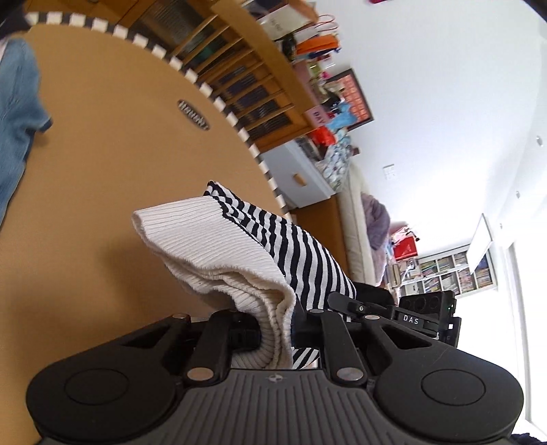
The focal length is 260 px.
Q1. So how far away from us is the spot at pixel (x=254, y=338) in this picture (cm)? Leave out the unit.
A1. 9.7

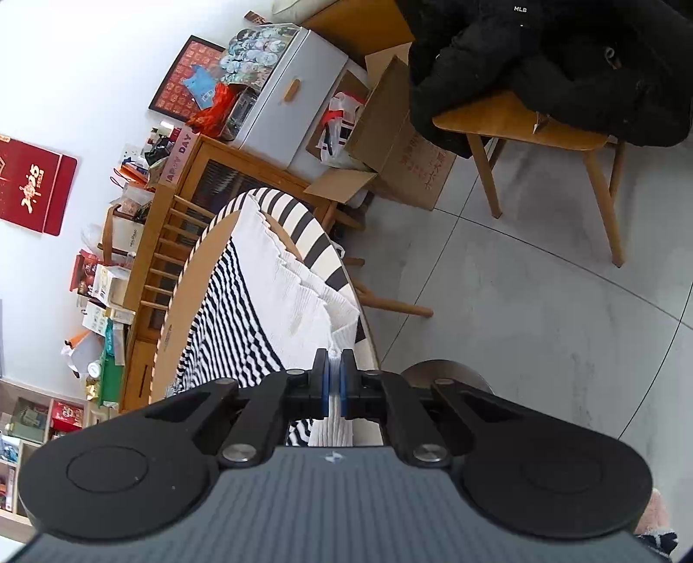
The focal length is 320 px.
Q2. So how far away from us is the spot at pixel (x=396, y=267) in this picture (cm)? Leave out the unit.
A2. 117.5

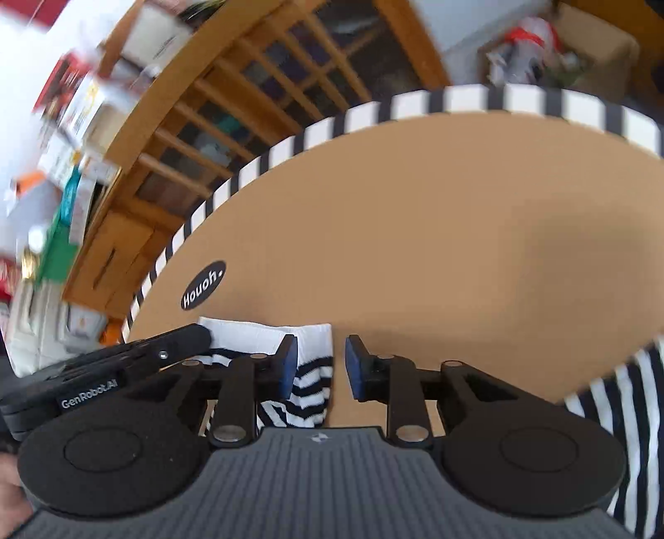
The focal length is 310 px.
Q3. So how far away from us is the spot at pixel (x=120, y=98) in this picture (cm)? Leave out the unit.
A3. 45.3

